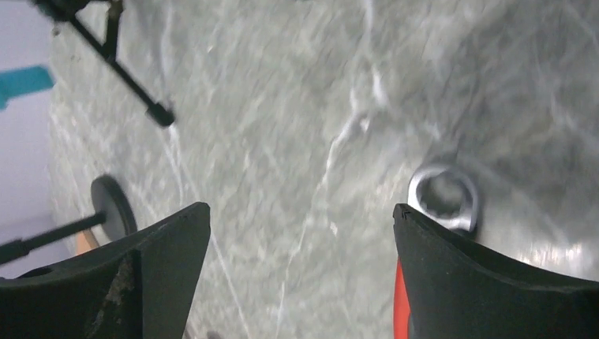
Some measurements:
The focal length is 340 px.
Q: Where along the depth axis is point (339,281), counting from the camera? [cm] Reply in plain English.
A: 22.5 cm or so.
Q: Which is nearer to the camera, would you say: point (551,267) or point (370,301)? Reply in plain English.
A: Pretty sure it's point (551,267).
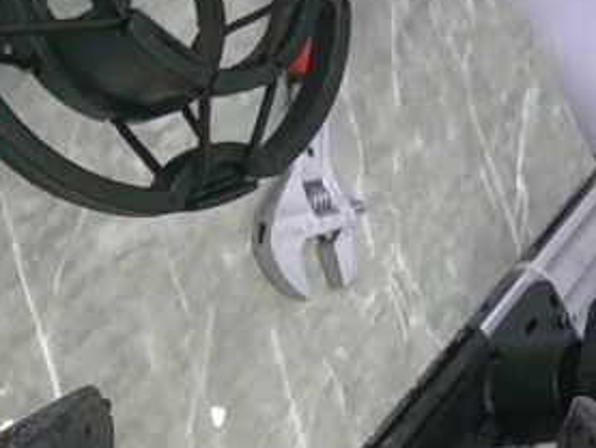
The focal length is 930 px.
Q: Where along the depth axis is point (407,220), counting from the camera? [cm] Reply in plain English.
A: 58.1 cm or so.
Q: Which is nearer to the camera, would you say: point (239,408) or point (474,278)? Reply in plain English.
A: Pretty sure it's point (239,408).
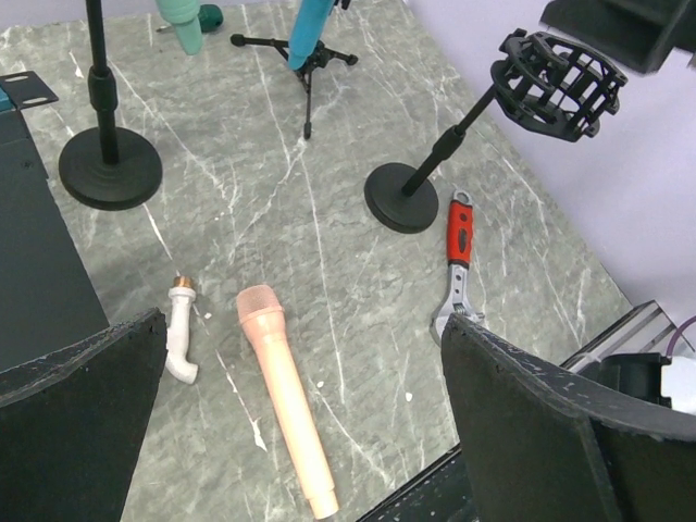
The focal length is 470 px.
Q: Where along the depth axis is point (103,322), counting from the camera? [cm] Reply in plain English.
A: 32.6 cm or so.
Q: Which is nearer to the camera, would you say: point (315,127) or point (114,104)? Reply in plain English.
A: Pretty sure it's point (114,104).
